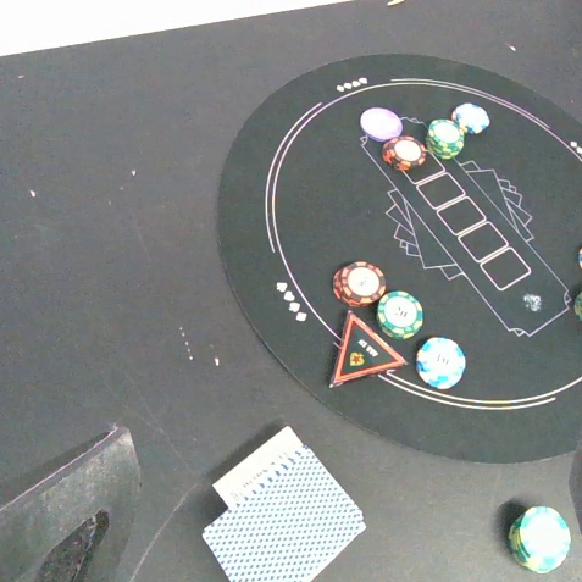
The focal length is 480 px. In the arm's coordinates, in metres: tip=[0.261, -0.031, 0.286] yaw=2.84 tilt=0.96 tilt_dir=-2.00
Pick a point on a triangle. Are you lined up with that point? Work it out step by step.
Triangle: pixel (365, 356)
Where the gripper would land if lowered straight down: (286, 527)
Error right in the picture ≈ 0.056 m
Error up in the picture ≈ 0.129 m
Picture right, in the arm's axes = (cos(yaw), sin(yaw)) = (cos(2.84), sin(2.84)) = (-0.955, 0.297)
Picture up, in the arm's axes = (-sin(yaw), cos(yaw)) = (-0.297, -0.955)
Move = error right * picture right + error up * picture up = 0.056 * (-0.955, 0.297) + 0.129 * (-0.297, -0.955) = (-0.092, -0.107) m
New position = tip + move = (0.261, -0.031) + (-0.092, -0.107) = (0.169, -0.138) m
Distance to move = sqrt((-0.092)^2 + (-0.107)^2) = 0.141 m
Lined up (within 0.02 m)? 0.141 >= 0.02, so no
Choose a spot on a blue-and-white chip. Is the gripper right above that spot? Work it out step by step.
Blue-and-white chip: pixel (441, 362)
Where the gripper would land if lowered straight down: (286, 527)
Error right in the picture ≈ 0.121 m
Error up in the picture ≈ 0.130 m
Picture right, in the arm's axes = (cos(yaw), sin(yaw)) = (cos(2.84), sin(2.84)) = (-0.955, 0.297)
Picture up, in the arm's axes = (-sin(yaw), cos(yaw)) = (-0.297, -0.955)
Move = error right * picture right + error up * picture up = 0.121 * (-0.955, 0.297) + 0.130 * (-0.297, -0.955) = (-0.154, -0.088) m
New position = tip + move = (0.261, -0.031) + (-0.154, -0.088) = (0.107, -0.119) m
Distance to move = sqrt((-0.154)^2 + (-0.088)^2) = 0.177 m
Lined up (within 0.02 m)? 0.177 >= 0.02, so no
